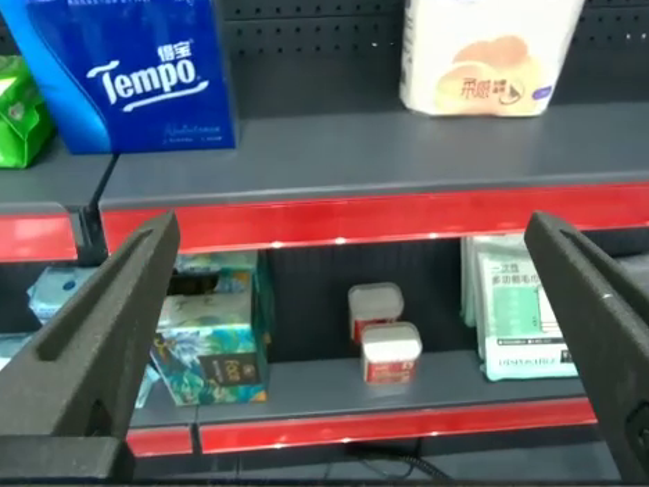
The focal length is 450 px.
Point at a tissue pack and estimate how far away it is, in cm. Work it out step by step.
Location: (119, 45)
Endpoints: (33, 71), (227, 66)
Apparent span = sqrt((227 - 33)^2 + (71 - 66)^2) = 194 px
Physical span: about 16.7 cm
Depth = focal length * physical span / apparent span = 450 * 16.7 / 194 = 38.7 cm
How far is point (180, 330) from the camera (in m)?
0.570
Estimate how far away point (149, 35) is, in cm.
36.4
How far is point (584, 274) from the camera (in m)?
0.099
